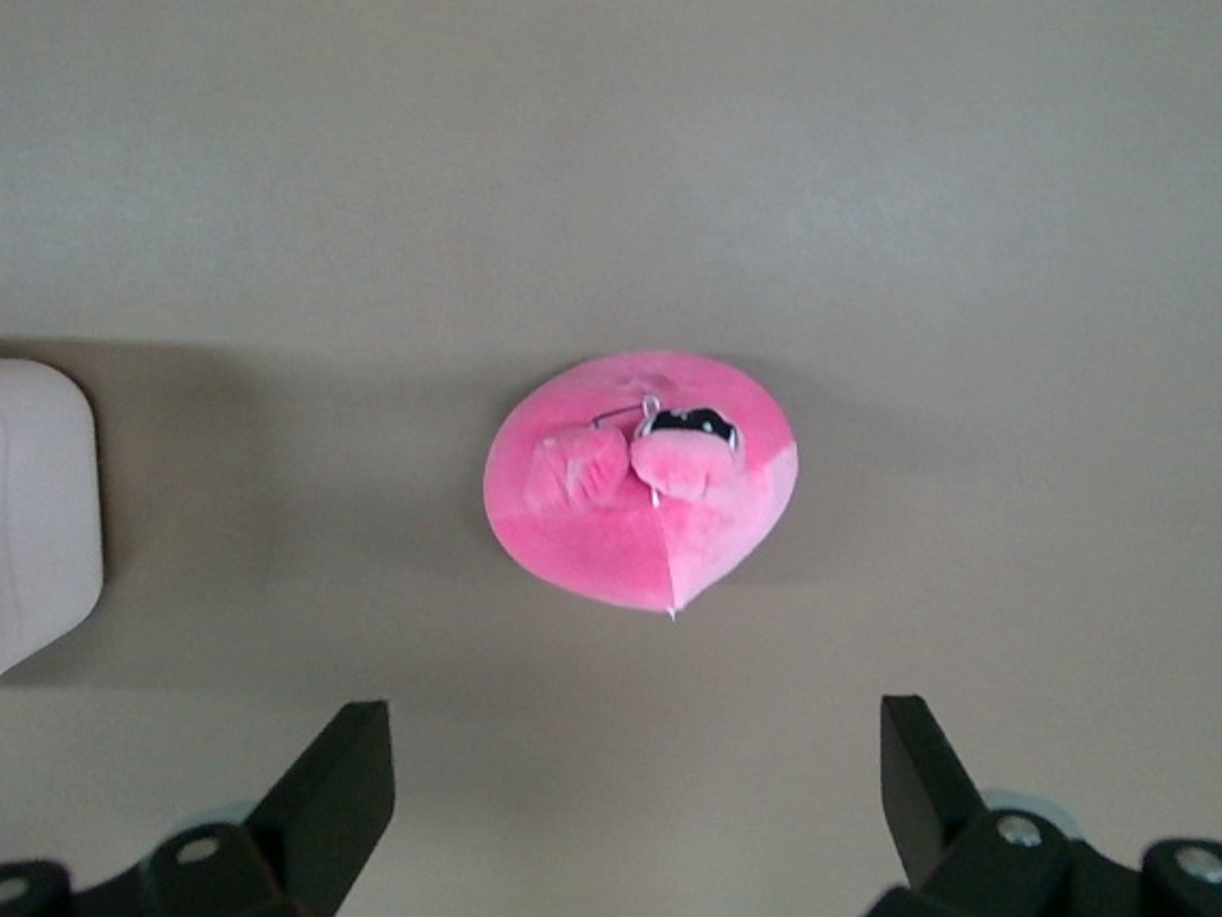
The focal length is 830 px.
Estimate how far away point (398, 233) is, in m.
0.559
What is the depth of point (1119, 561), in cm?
58.3
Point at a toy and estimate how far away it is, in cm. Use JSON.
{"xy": [647, 484], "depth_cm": 42.4}
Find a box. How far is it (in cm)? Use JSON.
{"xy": [41, 505], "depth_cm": 51.2}
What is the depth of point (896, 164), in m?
0.544
